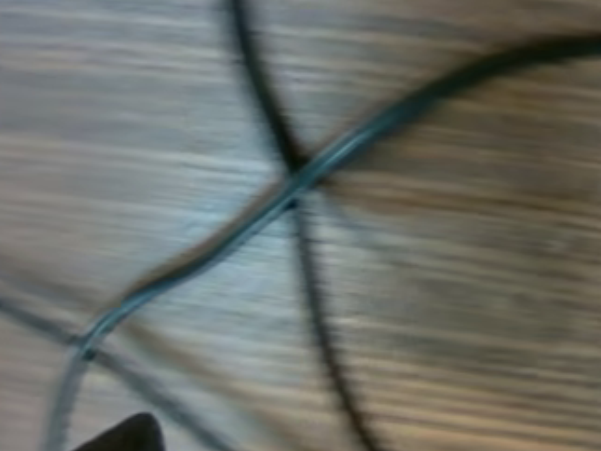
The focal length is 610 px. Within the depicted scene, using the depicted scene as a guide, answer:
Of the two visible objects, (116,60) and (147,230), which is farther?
(147,230)

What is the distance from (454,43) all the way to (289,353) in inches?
3.23

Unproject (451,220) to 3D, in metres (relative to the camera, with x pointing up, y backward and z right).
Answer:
(0.001, -0.109, 0.028)

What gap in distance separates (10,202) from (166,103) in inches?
2.07

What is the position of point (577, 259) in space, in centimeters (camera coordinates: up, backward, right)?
(-0.6, -10.3, 5.0)

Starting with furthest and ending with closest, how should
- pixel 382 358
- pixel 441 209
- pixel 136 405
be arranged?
pixel 136 405 > pixel 382 358 > pixel 441 209

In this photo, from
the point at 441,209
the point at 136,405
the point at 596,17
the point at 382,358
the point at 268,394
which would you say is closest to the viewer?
the point at 596,17

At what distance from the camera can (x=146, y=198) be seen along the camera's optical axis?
0.133 metres

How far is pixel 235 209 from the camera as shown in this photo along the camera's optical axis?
0.126 m

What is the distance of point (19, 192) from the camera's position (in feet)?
0.477

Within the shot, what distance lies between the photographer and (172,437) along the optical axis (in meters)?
0.180

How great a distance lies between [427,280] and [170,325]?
67mm

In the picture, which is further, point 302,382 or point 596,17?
point 302,382

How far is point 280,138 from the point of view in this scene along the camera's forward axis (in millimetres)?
113

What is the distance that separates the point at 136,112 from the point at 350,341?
0.064 metres

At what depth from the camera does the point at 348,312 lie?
0.426ft

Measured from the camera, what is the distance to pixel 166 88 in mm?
116

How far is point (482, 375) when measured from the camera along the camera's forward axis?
126 mm

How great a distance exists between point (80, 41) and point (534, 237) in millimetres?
90

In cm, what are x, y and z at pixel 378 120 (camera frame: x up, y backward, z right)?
(1.8, -10.3, 1.4)

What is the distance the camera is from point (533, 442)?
132 millimetres

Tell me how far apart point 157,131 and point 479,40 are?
0.064 meters

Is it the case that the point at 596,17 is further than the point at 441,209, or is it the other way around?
the point at 441,209
